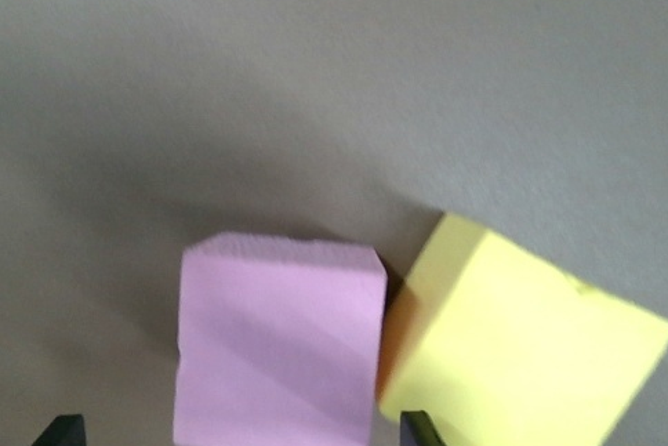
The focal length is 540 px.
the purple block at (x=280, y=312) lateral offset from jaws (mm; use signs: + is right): 11
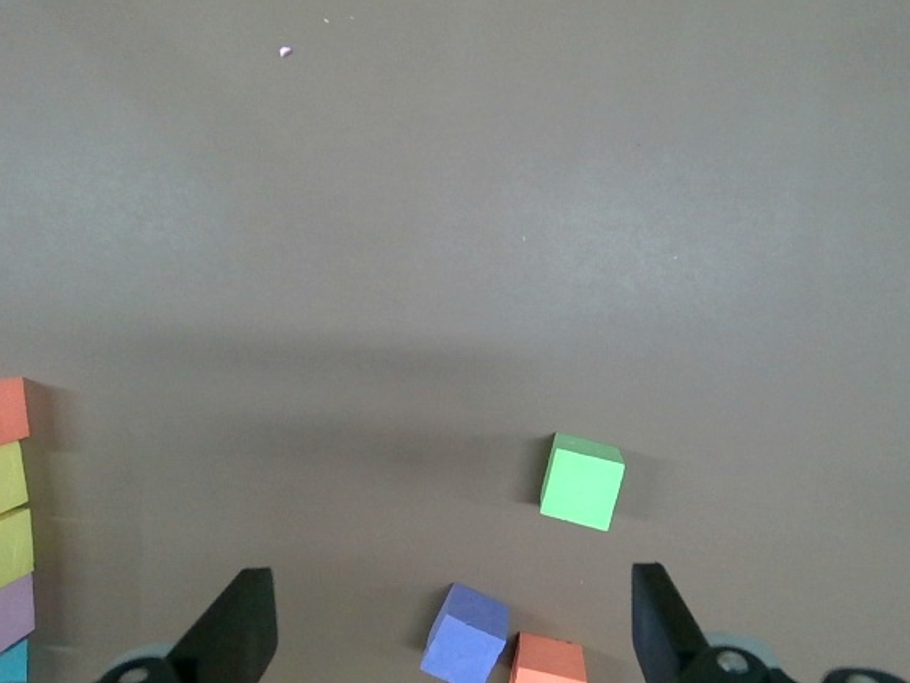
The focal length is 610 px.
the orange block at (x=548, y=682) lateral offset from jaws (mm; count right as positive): 61
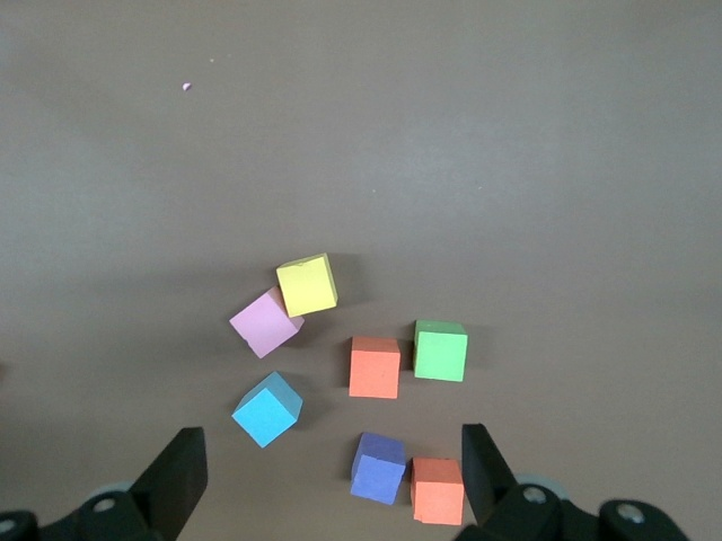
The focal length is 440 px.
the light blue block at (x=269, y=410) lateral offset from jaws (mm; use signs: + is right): -103
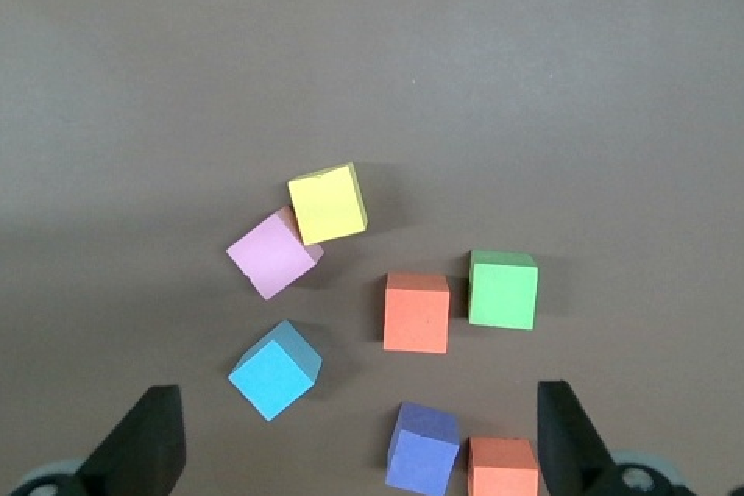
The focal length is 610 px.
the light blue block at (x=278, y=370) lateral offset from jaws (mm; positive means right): -101
